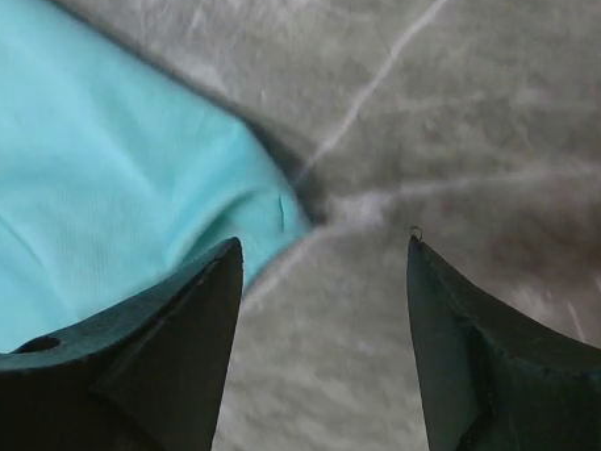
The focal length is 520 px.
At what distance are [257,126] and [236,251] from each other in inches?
2.42

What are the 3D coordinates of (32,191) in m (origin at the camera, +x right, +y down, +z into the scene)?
(-0.107, -0.014, 0.213)

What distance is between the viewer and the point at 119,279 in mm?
223

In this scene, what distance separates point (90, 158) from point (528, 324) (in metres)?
0.168

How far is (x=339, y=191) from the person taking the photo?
19.0 cm

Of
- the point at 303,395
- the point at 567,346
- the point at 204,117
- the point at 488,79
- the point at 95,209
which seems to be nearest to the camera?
the point at 567,346

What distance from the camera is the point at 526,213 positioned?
176 mm

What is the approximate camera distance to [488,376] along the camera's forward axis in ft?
0.221

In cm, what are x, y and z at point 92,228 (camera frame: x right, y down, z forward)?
(-8.3, 0.1, 21.4)

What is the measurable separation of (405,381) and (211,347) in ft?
0.398

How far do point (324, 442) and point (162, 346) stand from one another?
0.171 meters

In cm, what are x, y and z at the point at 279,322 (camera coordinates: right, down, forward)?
(-0.8, 4.0, 21.8)

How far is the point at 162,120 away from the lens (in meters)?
0.189

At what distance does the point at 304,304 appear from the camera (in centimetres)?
21.2

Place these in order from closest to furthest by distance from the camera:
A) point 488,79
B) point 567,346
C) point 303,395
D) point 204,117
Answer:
point 567,346 → point 488,79 → point 204,117 → point 303,395

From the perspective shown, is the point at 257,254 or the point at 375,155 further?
the point at 257,254

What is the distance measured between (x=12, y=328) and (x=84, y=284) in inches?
2.06

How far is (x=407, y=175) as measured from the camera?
0.182 meters

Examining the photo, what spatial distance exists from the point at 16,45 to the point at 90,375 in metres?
0.165

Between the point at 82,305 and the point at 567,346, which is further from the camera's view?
the point at 82,305

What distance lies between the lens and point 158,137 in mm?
190

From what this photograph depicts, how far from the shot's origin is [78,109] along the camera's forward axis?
0.192m

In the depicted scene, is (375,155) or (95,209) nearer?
(375,155)
